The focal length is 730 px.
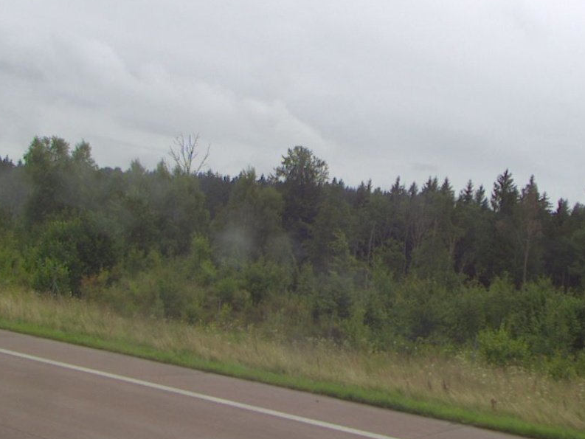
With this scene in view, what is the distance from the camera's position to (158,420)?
8168mm

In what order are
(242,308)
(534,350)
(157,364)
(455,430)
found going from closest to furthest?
(455,430) < (157,364) < (534,350) < (242,308)

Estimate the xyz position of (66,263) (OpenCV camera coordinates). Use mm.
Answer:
(-11776, 2245, 37962)

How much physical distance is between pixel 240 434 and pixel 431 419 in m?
4.41

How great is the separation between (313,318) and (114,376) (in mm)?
24537

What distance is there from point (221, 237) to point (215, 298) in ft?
101

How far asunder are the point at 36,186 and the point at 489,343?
49.4 metres

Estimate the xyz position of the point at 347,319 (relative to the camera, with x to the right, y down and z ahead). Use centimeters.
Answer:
(235, 418, 3119)

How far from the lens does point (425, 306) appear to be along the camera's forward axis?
34.0 m

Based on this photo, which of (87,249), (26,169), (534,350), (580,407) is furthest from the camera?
(26,169)

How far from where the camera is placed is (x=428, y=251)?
76.8 m

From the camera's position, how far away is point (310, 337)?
28.0 metres

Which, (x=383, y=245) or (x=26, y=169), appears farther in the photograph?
(x=383, y=245)

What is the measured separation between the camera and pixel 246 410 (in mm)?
9801

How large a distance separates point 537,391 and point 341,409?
8628 millimetres

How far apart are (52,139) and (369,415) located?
62.5 metres

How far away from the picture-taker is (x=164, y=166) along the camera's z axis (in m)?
77.5

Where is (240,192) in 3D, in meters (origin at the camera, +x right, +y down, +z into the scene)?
(-4.81, -2.31, 68.38)

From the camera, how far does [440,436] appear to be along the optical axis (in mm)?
9649

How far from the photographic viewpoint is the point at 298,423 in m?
9.32

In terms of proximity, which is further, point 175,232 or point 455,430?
point 175,232

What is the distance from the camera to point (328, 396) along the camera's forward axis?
1267 cm

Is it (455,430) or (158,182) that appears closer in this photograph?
(455,430)
